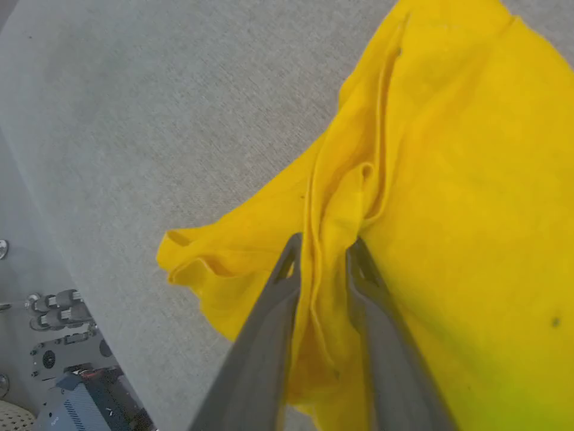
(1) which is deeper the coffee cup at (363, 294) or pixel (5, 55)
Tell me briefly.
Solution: I can't see the coffee cup here.
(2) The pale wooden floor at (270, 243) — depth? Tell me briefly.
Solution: I can't see the pale wooden floor here.
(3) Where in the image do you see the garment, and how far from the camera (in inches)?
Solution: (500, 210), 3.8 inches
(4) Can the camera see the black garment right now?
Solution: no
